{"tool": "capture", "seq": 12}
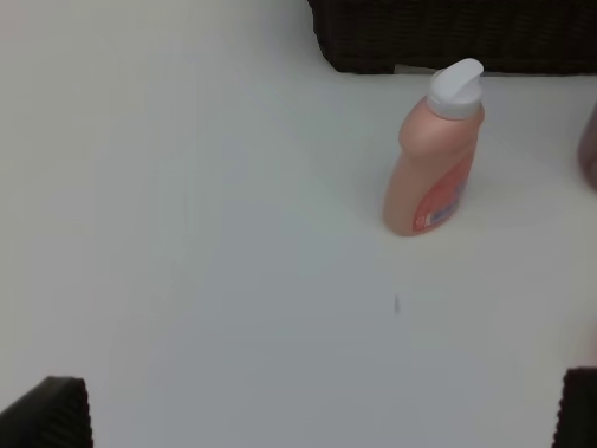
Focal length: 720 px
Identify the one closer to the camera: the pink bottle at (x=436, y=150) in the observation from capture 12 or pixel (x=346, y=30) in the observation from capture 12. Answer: pink bottle at (x=436, y=150) in the observation from capture 12
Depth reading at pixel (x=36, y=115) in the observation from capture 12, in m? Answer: 0.528
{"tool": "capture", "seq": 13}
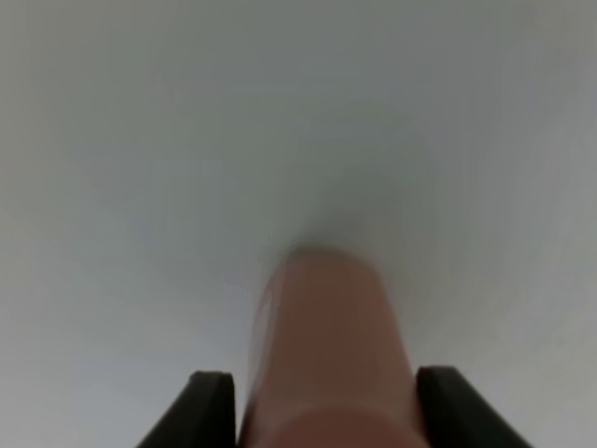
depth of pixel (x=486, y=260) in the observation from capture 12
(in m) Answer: 0.455
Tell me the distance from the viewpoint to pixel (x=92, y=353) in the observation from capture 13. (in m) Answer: 0.172
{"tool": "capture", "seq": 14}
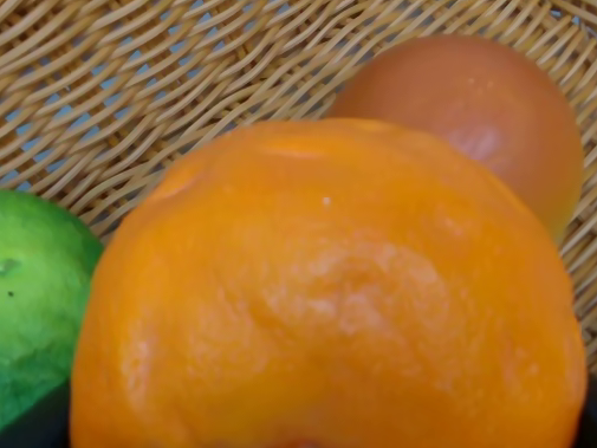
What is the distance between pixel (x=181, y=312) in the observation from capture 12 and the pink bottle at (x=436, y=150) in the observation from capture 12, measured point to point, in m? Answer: 0.176
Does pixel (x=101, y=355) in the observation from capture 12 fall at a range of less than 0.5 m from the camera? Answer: Yep.
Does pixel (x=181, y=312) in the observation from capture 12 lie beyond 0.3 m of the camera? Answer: Yep.
